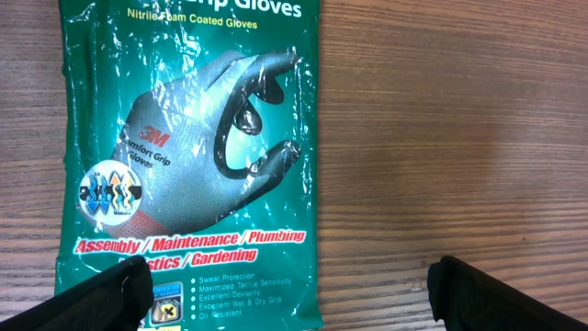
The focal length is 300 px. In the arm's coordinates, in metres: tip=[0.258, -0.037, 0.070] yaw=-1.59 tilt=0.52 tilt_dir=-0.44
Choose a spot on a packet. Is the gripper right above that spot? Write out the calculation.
Packet: pixel (190, 73)
Where the gripper would land: (264, 229)
Error right in the picture ≈ -0.039 m
Error up in the picture ≈ 0.082 m
Picture right, in the arm's axes = (cos(yaw), sin(yaw)) = (cos(-1.59), sin(-1.59)) = (-0.019, -1.000)
Picture up, in the arm's axes = (-sin(yaw), cos(yaw)) = (1.000, -0.019)
Move = error right · picture right + error up · picture up = -0.039 · (-0.019, -1.000) + 0.082 · (1.000, -0.019) = (0.083, 0.037) m
Target = tip + move = (0.258, -0.037) + (0.083, 0.037) = (0.341, 0.000) m
Distance to move = √(0.083² + 0.037²) = 0.091 m
Lined up (within 0.02 m)? 0.091 ≥ 0.02, so no
